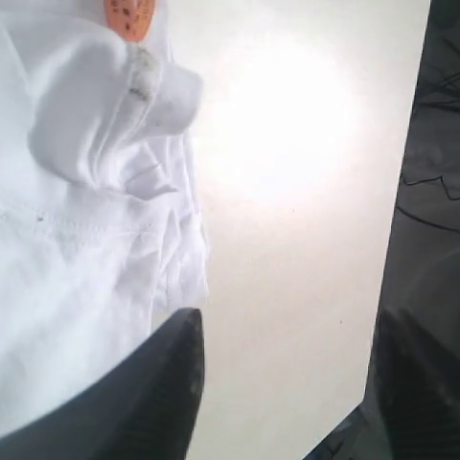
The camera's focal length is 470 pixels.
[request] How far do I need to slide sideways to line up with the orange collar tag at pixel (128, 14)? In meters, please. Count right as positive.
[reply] -0.059
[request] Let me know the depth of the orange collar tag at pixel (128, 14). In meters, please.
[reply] 0.180
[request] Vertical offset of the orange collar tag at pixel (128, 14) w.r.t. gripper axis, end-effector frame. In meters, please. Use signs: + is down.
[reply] -0.078
